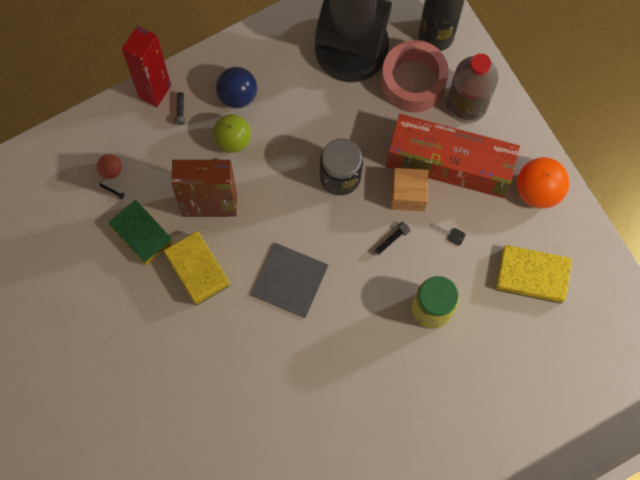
* **the box at 204,187 depth (m):** 1.8
* **the bolt at 180,109 depth (m):** 2.0
* **the sponge at 196,268 depth (m):** 1.9
* **the key at 452,234 depth (m):** 1.9
* **point 496,37 depth (m):** 3.1
* **point 483,448 depth (m):** 1.9
* **line length the key at 452,234 to the bolt at 180,109 (m):** 0.5
